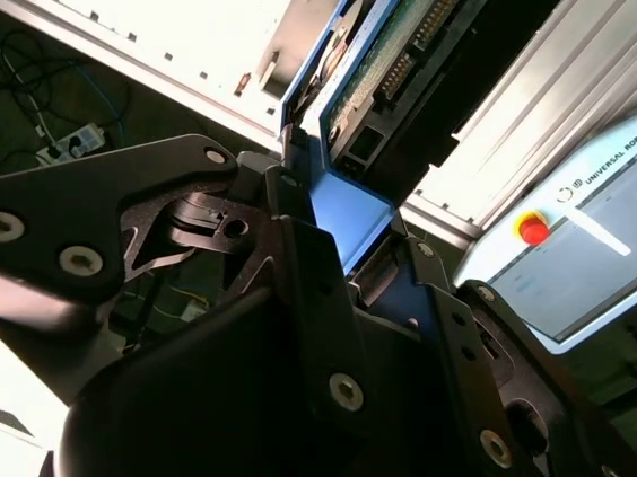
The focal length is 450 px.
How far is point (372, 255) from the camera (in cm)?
13.6
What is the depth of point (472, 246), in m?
0.548
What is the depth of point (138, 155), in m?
0.096
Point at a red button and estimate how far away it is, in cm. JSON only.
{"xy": [532, 229], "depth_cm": 49.3}
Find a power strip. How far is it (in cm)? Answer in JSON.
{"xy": [86, 140], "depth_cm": 139.6}
